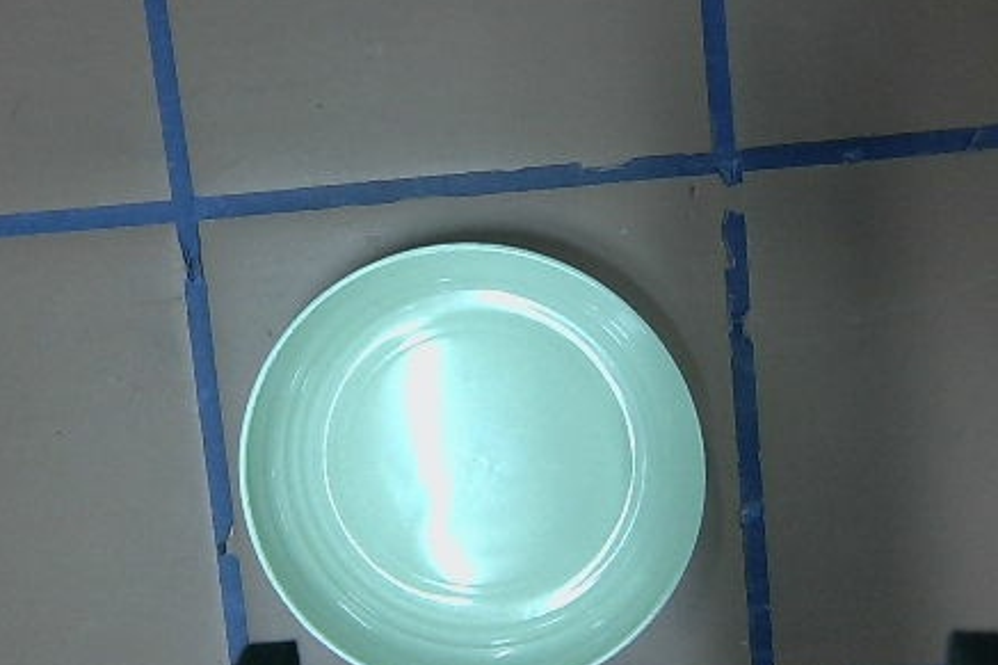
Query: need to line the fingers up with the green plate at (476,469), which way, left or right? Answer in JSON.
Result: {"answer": "left"}
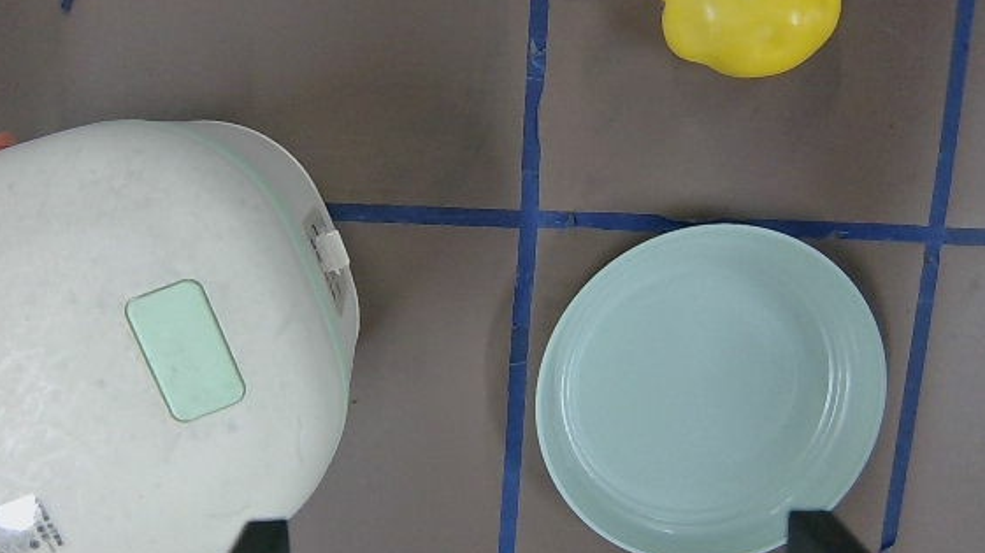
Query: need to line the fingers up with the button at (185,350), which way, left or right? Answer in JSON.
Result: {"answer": "left"}
